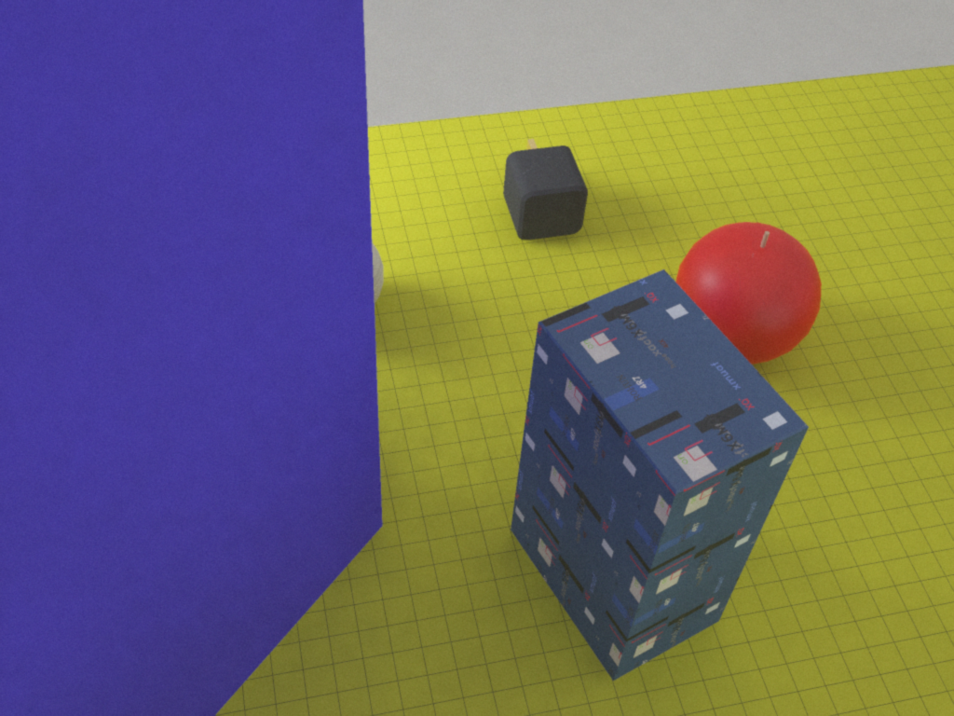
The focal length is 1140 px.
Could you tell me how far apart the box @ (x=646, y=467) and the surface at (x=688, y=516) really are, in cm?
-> 2.8 centimetres.
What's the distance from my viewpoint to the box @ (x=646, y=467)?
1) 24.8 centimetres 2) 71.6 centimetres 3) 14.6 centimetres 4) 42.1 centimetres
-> 4
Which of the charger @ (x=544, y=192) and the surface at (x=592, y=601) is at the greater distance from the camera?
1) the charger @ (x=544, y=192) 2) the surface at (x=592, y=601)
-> 1
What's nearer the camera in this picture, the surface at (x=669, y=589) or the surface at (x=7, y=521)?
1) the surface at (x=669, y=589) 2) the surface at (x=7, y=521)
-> 2
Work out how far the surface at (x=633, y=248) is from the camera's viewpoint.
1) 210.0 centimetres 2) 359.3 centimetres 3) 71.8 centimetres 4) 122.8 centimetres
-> 3
